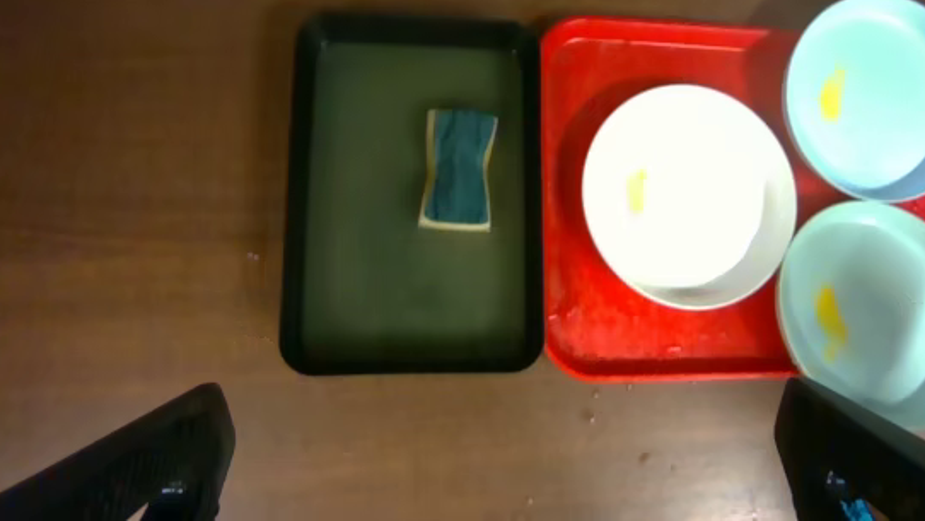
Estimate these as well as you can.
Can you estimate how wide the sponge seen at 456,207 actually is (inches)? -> 1.8 inches.
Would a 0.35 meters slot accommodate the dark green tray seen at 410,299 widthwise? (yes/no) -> Yes.
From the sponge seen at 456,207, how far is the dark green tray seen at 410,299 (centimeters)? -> 8.0 centimeters.
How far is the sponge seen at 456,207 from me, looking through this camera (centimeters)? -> 42.2 centimeters.
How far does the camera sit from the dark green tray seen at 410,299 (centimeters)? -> 42.9 centimeters.
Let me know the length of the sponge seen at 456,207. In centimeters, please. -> 9.4 centimeters.
